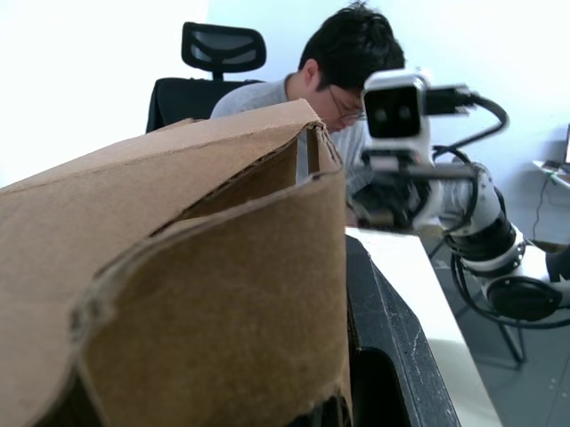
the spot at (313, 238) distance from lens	2 in.
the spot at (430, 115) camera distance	10 in.
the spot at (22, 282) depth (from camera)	2 in.
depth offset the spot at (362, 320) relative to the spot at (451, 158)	-11 in.
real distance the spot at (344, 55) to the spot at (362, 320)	30 in.
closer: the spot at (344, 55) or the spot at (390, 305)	The spot at (390, 305).
